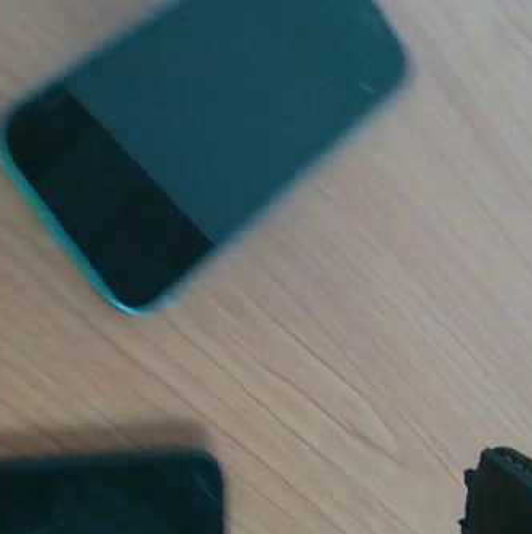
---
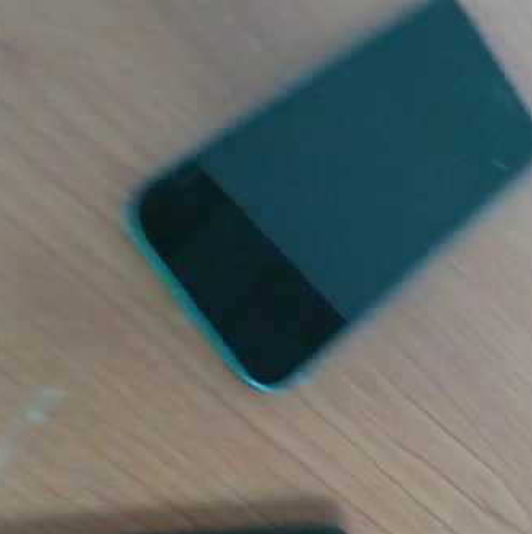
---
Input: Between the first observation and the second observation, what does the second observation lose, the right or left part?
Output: right
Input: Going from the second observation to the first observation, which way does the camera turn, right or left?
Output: right
